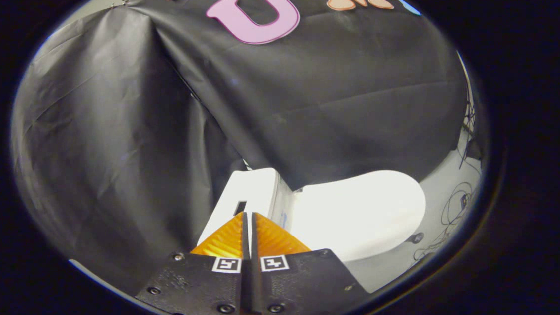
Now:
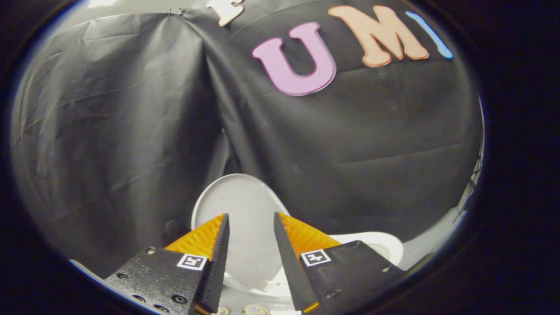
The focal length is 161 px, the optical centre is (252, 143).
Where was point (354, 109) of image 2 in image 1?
[326, 49]
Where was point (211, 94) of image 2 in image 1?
[168, 62]
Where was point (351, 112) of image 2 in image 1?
[323, 52]
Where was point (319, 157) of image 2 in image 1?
[301, 101]
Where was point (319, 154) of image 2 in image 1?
[300, 97]
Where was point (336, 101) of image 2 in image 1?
[306, 43]
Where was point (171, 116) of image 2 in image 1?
[132, 95]
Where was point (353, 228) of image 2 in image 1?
[355, 171]
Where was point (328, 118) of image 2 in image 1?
[301, 61]
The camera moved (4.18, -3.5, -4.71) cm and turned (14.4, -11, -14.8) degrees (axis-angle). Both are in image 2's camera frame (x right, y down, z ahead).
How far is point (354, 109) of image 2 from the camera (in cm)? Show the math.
Match in image 1: (326, 49)
Lens distortion: too large to triangulate
Estimated depth ≈ 42.0 cm
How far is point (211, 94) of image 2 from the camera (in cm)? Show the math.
Match in image 1: (168, 62)
Lens distortion: too large to triangulate
Estimated depth ≈ 64.8 cm
